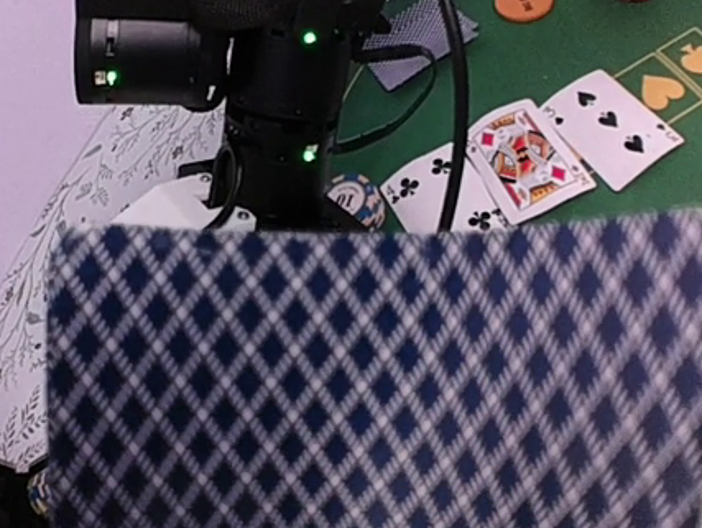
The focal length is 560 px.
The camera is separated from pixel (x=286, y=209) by 27.0 cm.
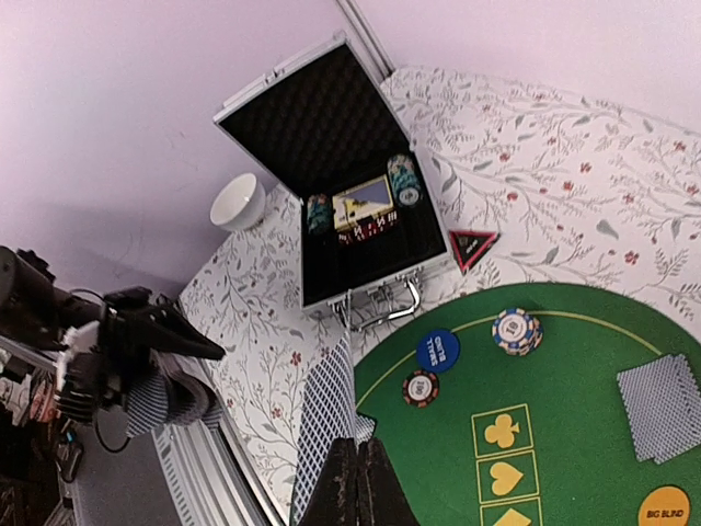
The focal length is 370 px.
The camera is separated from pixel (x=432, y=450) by 33.1 cm.
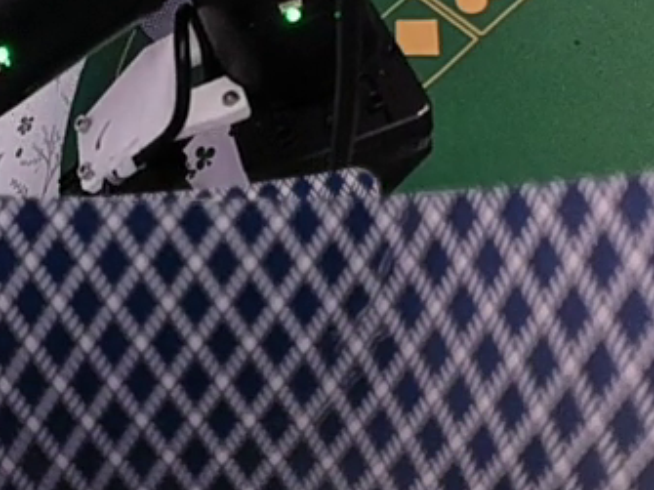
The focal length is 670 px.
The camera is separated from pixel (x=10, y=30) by 13.3 cm.
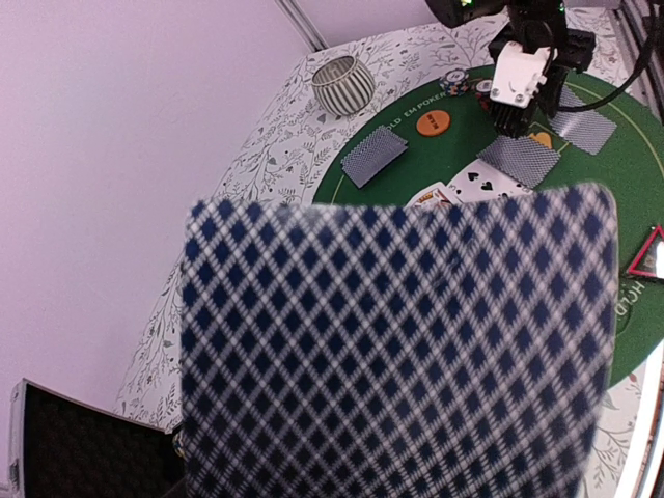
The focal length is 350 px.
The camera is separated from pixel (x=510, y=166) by 35.3 cm.
